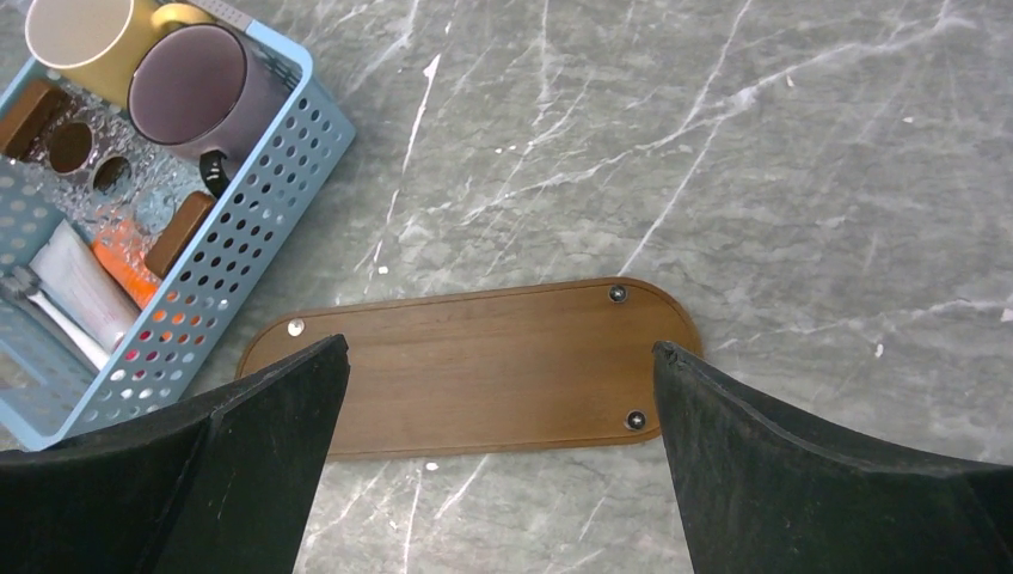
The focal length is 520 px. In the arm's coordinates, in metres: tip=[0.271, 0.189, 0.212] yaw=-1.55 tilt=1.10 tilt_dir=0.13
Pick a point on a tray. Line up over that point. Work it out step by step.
Tray: pixel (479, 377)
Spot straight below the gripper: (566, 376)
Error right in the image ≈ -0.054 m
Error up in the image ≈ 0.000 m
Image right, in the arm's axes = (cos(yaw), sin(yaw)) = (cos(-1.55), sin(-1.55)) = (0.021, -1.000)
Image up, in the arm's axes = (-sin(yaw), cos(yaw)) = (1.000, 0.021)
Move = error right · image right + error up · image up = -0.054 · (0.021, -1.000) + 0.000 · (1.000, 0.021) = (-0.001, 0.054) m
Target = tip + move = (0.271, 0.189) + (-0.001, 0.054) = (0.270, 0.243) m
Length of the move = √((-0.001)² + 0.054²) = 0.054 m
Lined up to begin with (within 0.02 m)? 0.054 ≥ 0.02, so no
